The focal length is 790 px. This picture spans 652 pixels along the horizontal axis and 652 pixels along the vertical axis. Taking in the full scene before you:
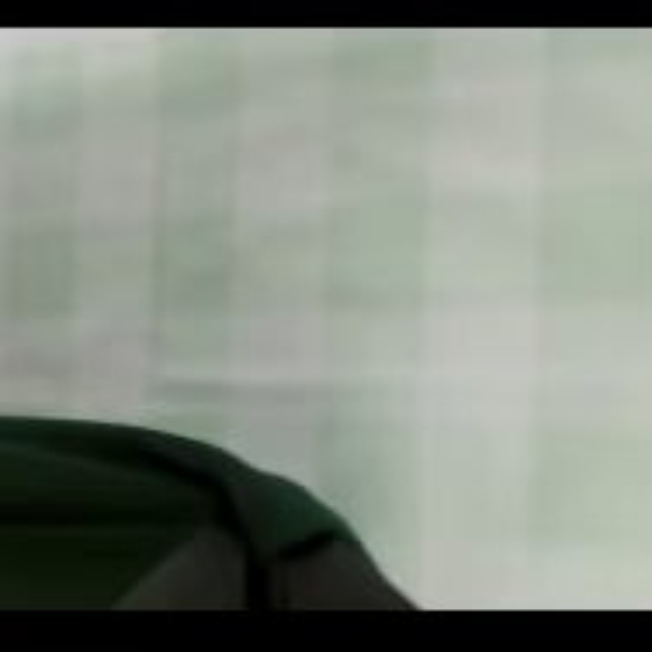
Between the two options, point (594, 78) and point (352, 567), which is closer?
point (352, 567)

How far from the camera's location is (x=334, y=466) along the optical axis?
314mm

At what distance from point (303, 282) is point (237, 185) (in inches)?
2.07

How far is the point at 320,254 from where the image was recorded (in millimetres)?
324

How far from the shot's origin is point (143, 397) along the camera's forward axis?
0.344m

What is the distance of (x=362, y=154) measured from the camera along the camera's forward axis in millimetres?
324

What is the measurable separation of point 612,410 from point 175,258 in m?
0.185

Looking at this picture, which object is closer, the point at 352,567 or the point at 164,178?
the point at 352,567

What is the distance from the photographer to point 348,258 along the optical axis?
32.0 cm

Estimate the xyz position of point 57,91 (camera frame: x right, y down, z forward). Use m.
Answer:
(-0.127, -0.111, 0.372)

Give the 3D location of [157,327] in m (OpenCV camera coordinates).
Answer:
(-0.074, 0.001, 0.344)

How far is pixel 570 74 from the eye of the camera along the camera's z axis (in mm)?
301

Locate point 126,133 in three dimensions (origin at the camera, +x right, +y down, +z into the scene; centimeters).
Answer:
(-9.1, -8.8, 36.0)

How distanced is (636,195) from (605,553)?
0.409ft

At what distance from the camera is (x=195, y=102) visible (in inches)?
13.71

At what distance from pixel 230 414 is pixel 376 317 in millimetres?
74

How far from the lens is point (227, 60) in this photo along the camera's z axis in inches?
13.59

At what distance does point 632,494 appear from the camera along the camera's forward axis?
28.2cm

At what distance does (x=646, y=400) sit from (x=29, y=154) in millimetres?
289

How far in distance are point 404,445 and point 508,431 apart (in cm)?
3.9

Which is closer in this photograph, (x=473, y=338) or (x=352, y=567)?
(x=352, y=567)
